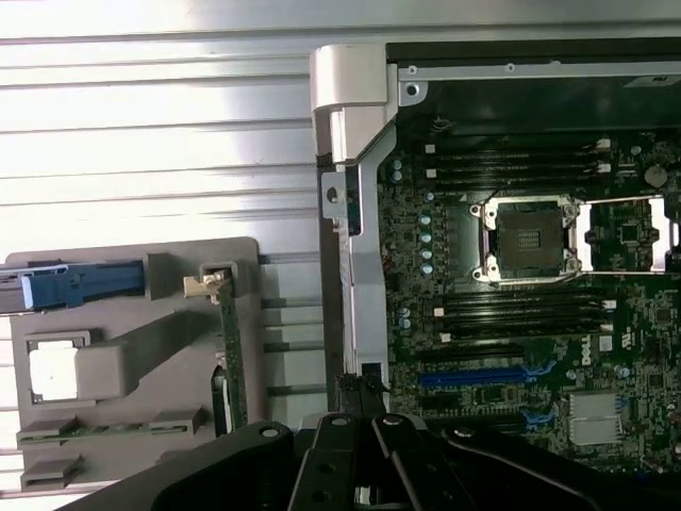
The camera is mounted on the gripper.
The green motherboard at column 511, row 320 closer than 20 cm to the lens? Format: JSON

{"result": false}

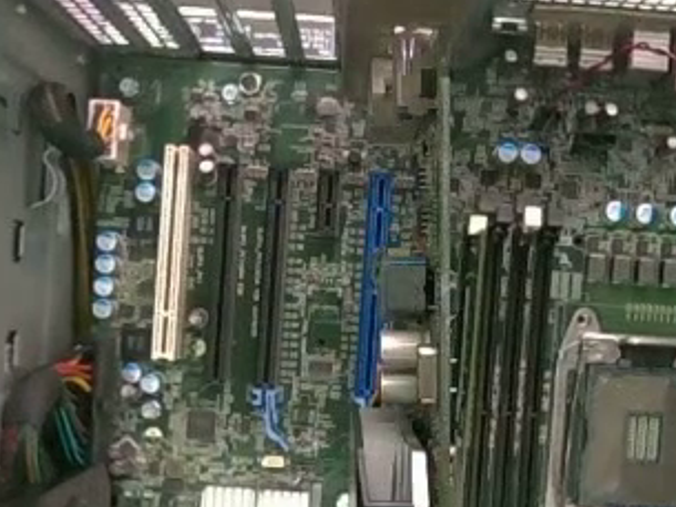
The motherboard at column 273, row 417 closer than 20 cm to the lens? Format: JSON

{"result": false}

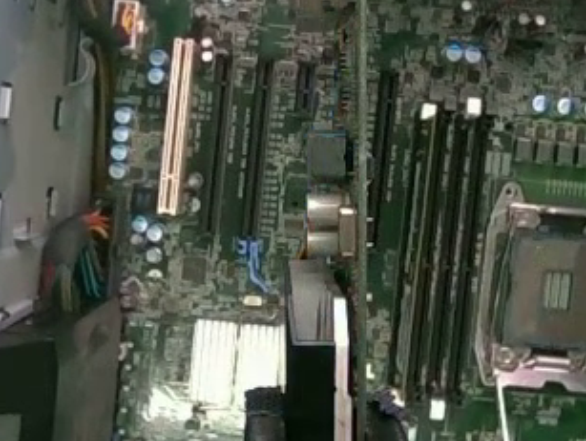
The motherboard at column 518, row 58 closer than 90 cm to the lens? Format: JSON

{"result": true}

